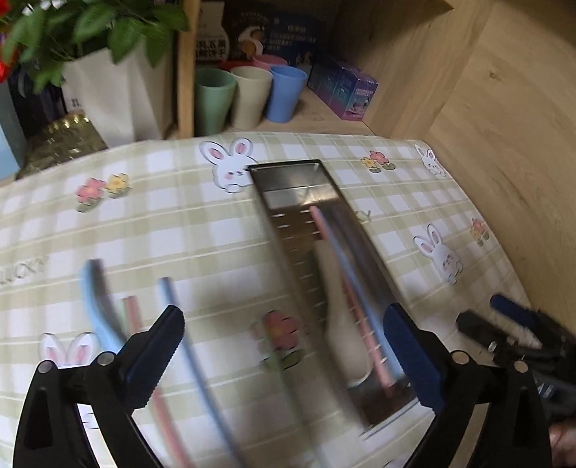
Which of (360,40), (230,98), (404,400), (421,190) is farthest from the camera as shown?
(360,40)

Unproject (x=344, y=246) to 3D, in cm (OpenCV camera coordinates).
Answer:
(6.4, 1.4, 27.9)

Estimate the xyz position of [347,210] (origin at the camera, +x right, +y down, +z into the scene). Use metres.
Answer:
(0.064, -0.026, 0.267)

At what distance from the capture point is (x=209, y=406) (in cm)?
16.0

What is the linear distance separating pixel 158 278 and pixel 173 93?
288 mm

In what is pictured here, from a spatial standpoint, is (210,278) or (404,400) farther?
(210,278)

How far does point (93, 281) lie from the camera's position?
0.628 ft

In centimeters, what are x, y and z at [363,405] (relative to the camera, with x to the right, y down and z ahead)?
(7.1, 15.8, 18.5)

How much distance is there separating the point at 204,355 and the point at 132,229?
153 millimetres

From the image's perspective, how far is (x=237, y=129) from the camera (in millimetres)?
417

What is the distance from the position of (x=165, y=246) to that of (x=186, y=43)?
0.760 ft

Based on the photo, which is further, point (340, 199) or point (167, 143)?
point (167, 143)

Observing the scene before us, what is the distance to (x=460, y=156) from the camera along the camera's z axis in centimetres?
45.3

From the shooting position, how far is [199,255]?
0.780 feet

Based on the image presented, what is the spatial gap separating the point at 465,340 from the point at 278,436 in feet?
0.845

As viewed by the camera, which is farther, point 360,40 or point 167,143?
point 360,40

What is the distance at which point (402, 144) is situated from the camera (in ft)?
1.594

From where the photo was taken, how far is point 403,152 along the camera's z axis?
471 mm

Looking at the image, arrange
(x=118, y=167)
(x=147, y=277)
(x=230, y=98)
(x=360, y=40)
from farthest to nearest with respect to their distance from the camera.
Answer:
(x=360, y=40) → (x=230, y=98) → (x=118, y=167) → (x=147, y=277)

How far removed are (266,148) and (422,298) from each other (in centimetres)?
29.4

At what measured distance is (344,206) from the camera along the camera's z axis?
0.882 feet

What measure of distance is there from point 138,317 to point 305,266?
17.3cm

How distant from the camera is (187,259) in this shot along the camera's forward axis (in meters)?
0.232
